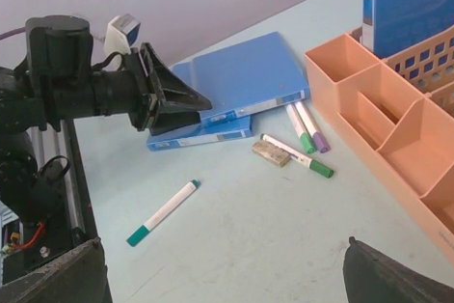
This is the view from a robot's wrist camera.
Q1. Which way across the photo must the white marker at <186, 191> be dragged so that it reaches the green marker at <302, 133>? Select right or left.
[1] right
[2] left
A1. [1] right

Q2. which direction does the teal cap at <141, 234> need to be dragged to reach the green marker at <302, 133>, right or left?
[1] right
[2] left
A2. [1] right

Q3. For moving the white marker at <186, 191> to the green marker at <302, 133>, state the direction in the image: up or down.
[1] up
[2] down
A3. [1] up

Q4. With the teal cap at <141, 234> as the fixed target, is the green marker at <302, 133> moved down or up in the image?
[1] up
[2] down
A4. [2] down

